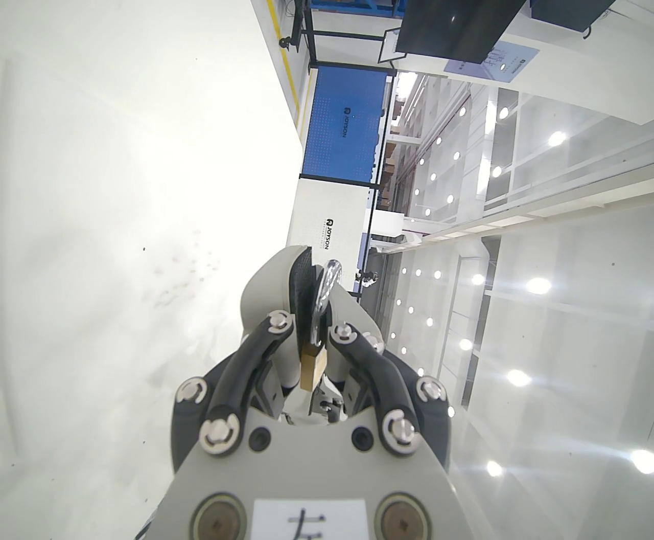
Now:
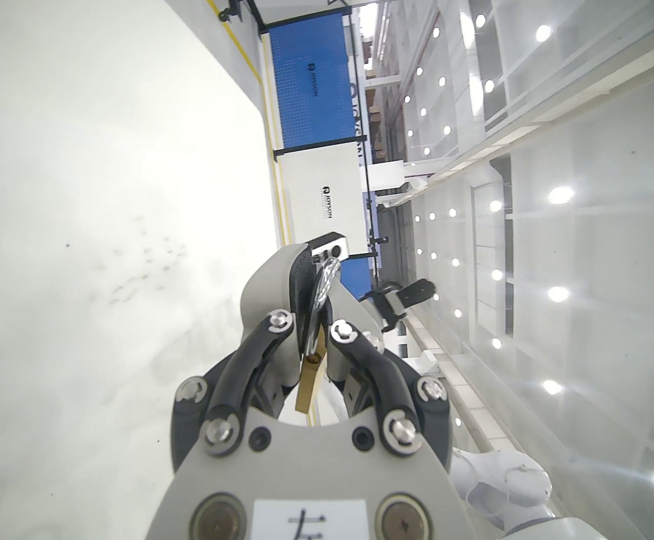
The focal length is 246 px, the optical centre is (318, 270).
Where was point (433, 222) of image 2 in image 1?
[418, 278]
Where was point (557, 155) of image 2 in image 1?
[543, 249]
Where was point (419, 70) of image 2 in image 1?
[438, 140]
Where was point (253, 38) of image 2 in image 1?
[303, 69]
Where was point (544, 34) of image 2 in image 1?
[557, 139]
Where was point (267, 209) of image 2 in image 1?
[284, 235]
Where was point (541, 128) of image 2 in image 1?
[534, 221]
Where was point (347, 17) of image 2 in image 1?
[391, 78]
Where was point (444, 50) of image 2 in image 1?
[465, 129]
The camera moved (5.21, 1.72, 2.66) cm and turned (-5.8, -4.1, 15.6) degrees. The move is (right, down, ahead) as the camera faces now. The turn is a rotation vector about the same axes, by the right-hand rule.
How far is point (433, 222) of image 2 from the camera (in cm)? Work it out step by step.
In image 1: (418, 278)
Lens distortion: small
With the camera's turn undone = (418, 278) rotated by (5.8, 4.1, -15.6) degrees = (435, 222)
Parallax in x = 435 - 433 = 2 px, too small to triangulate
Estimated depth ≈ 650.5 cm
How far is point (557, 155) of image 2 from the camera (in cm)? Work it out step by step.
In image 1: (543, 249)
Lens distortion: too large to triangulate
Estimated depth ≈ 333.9 cm
